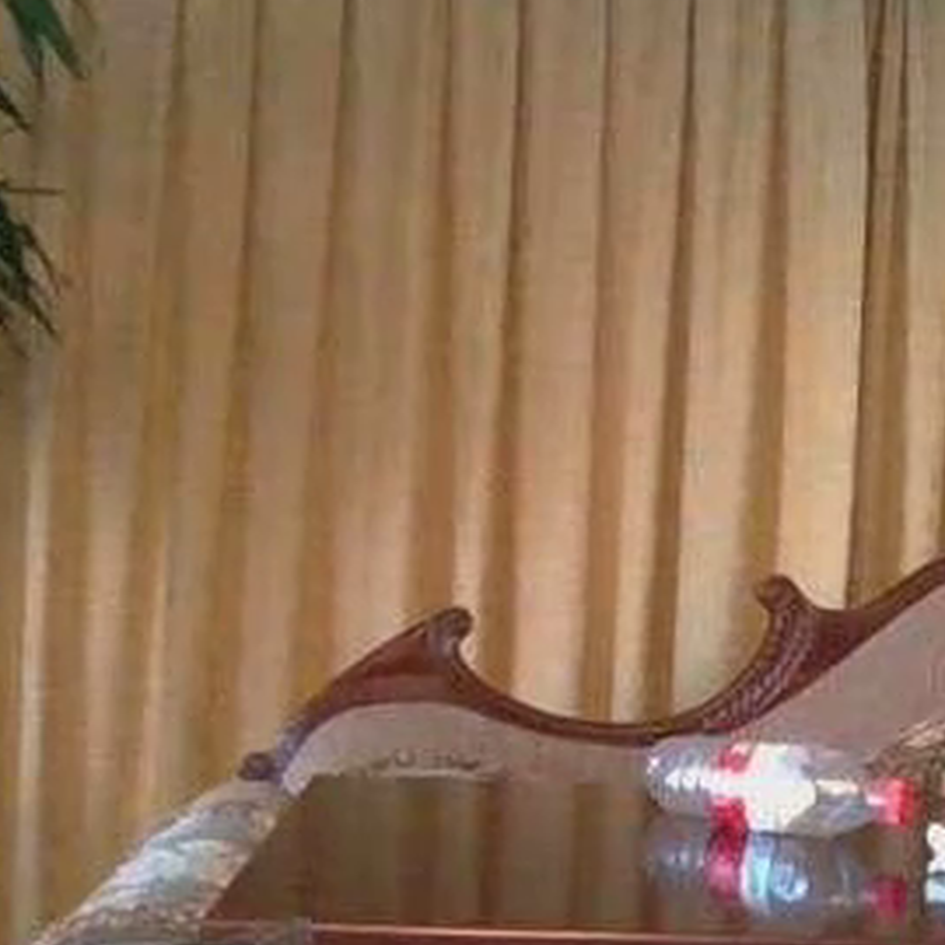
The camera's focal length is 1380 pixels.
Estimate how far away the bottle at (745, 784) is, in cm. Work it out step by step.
True size: about 20.4 cm
Opposite edges: (645, 776), (913, 799)
Apparent size = sqrt((913 - 645)^2 + (799 - 776)^2) = 269 px
Depth = focal length * true size / apparent size = 1380 * 20.4 / 269 = 104.7 cm
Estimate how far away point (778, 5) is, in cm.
284.3
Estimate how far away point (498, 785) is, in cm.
114.2
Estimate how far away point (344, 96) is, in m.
2.789
